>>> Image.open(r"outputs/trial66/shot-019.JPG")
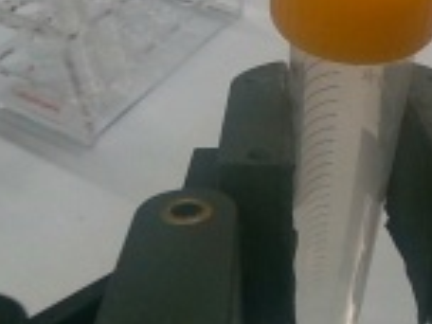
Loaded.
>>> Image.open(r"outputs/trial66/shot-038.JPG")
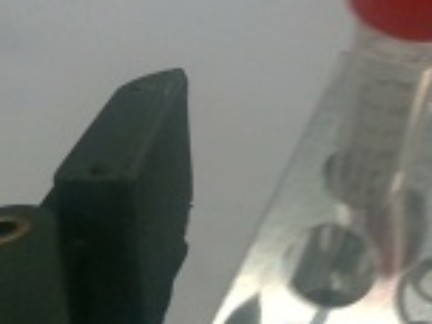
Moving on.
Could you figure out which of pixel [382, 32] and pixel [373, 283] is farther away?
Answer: pixel [373, 283]
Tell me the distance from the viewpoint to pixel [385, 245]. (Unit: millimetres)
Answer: 125 mm
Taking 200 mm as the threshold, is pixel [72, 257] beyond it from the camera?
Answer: no
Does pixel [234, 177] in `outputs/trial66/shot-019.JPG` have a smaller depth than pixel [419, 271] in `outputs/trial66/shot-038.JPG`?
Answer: yes
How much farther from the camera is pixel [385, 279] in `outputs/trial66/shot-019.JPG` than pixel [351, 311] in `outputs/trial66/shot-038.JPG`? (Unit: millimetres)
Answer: 151 mm
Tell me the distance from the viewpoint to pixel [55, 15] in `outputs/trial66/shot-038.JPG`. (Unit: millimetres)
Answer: 301 mm
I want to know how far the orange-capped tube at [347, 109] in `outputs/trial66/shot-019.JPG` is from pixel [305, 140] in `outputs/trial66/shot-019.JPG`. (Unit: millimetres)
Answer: 9 mm
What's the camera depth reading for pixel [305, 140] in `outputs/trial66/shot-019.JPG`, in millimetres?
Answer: 83 mm
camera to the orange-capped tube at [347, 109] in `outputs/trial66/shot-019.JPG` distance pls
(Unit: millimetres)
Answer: 76 mm
